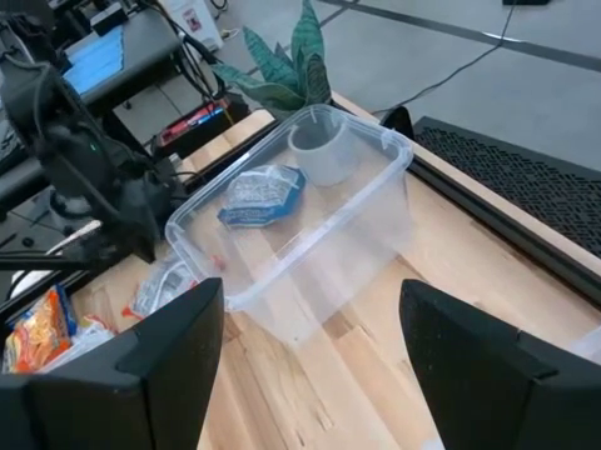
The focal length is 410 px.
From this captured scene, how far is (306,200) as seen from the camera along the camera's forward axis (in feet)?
2.05

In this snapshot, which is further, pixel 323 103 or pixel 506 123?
pixel 506 123

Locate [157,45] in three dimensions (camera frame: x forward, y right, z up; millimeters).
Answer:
(985, -356, 445)

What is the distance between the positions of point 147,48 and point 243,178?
0.67m

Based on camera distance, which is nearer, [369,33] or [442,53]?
[442,53]

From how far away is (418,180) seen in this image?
57.5 centimetres

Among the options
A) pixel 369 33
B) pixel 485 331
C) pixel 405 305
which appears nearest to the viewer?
pixel 485 331

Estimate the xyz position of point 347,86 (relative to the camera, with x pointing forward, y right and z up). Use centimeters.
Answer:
(240.4, 27.1, 80.9)

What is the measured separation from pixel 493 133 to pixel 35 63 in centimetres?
172.5

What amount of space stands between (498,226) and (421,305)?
425mm

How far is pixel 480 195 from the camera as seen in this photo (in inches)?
19.86

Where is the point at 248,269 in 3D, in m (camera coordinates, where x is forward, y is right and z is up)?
(0.576, -0.075, -0.064)

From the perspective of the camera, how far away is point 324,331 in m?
0.48

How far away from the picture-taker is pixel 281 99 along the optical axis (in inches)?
20.43

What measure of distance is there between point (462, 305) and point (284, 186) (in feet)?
1.64

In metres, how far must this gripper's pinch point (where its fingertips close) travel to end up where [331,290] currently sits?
0.35

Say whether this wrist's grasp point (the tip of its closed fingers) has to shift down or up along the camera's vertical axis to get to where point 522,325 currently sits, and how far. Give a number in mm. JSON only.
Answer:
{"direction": "down", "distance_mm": 79}

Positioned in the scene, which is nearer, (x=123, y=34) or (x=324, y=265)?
(x=324, y=265)

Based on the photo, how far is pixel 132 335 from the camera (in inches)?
2.79

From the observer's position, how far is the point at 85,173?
0.45m

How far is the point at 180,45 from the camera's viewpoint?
0.97 meters

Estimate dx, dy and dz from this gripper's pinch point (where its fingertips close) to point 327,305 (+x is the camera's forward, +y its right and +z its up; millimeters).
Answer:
(360, 26, -74)

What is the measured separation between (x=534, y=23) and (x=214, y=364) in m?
2.60

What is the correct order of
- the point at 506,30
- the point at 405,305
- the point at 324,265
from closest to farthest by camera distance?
the point at 405,305 → the point at 324,265 → the point at 506,30

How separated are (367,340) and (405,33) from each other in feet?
8.34

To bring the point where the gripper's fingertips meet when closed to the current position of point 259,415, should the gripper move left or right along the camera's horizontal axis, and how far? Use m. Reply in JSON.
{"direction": "left", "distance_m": 0.049}

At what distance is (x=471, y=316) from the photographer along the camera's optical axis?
83 mm
